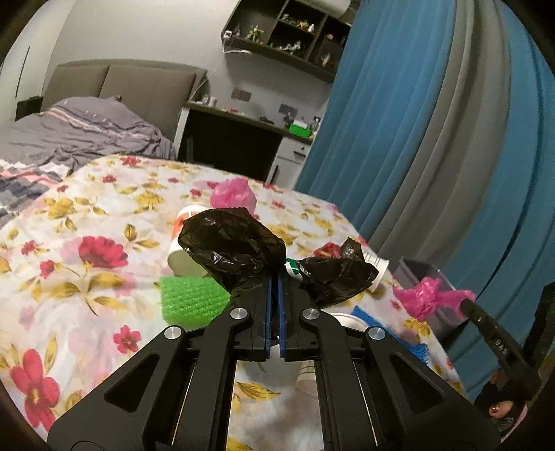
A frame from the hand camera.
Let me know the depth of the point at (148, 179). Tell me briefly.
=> About 42.3 centimetres.
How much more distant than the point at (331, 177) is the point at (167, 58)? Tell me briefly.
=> Roughly 17.4 centimetres.
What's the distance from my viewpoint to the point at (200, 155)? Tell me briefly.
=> Approximately 159.7 centimetres.
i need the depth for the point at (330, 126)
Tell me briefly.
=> Estimated at 122.6 centimetres.
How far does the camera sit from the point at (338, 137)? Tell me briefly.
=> Estimated at 111.4 centimetres.
